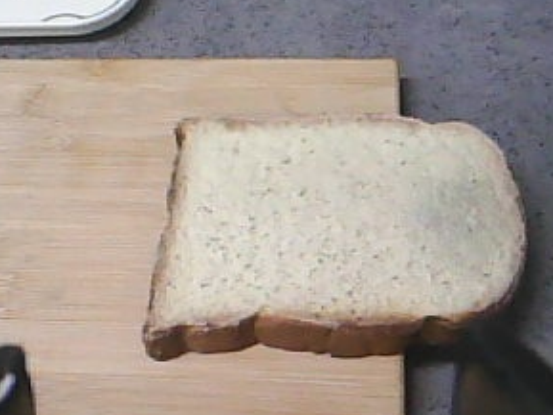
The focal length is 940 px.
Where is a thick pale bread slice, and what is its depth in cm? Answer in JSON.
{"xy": [343, 236], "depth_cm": 35.9}
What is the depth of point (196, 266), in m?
0.356
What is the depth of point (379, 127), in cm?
39.5
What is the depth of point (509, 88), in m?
0.450
